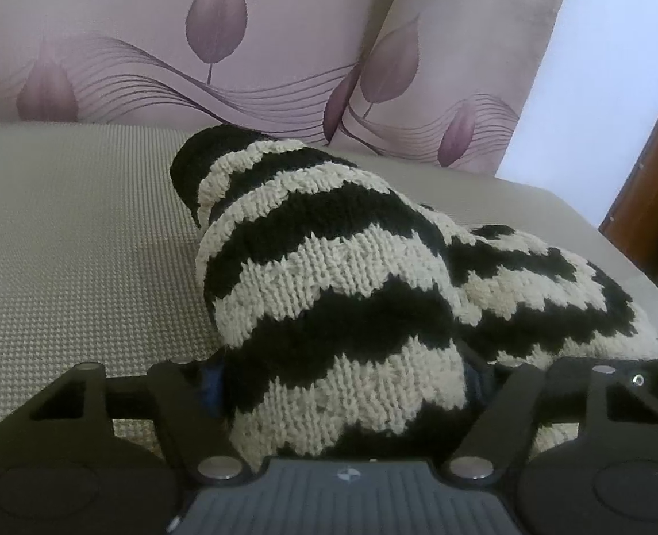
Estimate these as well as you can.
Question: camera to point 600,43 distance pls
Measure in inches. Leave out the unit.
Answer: 18.3

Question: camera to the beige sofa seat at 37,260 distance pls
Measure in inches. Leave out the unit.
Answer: 7.1

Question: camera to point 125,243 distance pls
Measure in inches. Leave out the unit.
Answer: 8.4

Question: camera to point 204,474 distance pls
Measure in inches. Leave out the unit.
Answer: 2.4

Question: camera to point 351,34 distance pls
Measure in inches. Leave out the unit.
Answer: 14.3

